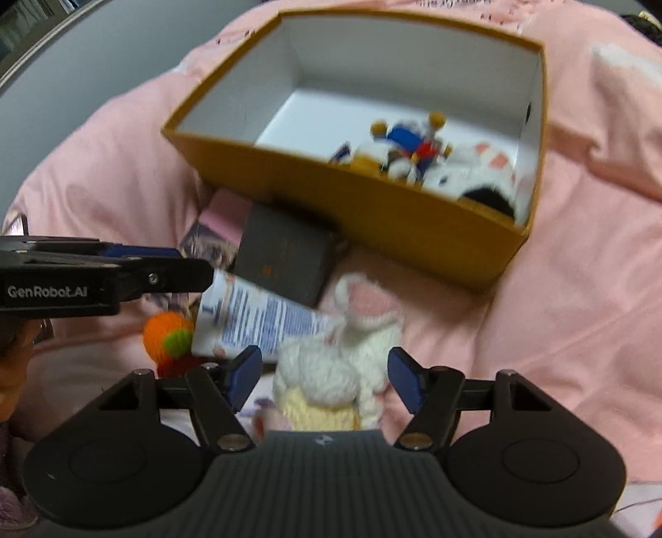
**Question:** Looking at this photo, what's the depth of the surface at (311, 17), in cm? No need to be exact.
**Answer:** Approximately 26cm.

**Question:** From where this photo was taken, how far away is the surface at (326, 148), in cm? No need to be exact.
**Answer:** 31cm.

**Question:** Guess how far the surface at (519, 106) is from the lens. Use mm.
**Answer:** Depth: 238mm.

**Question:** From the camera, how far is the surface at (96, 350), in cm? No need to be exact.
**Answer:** 21cm or so.

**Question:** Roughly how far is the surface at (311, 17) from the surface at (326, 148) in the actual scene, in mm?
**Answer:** About 167mm.

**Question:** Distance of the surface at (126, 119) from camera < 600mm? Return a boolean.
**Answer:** True

